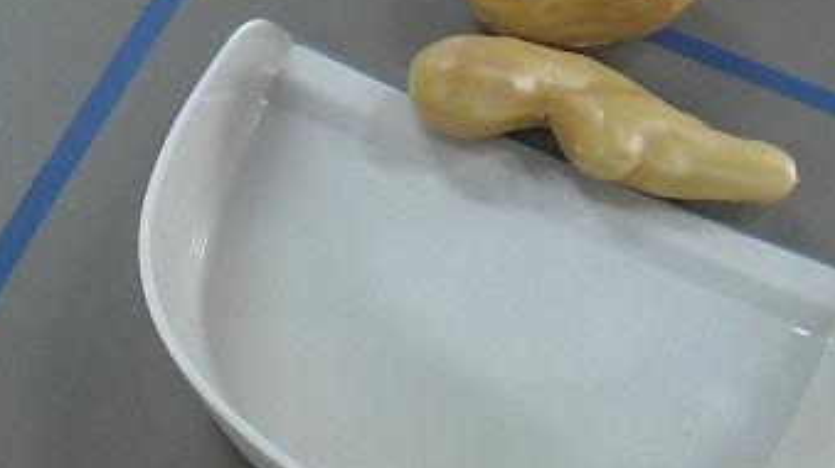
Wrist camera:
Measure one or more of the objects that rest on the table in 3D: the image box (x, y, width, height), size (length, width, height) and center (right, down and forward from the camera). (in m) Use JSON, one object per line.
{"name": "tan ginger root", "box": [409, 34, 389, 168], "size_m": [0.130, 0.038, 0.031], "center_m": [0.062, -0.032, 0.397]}

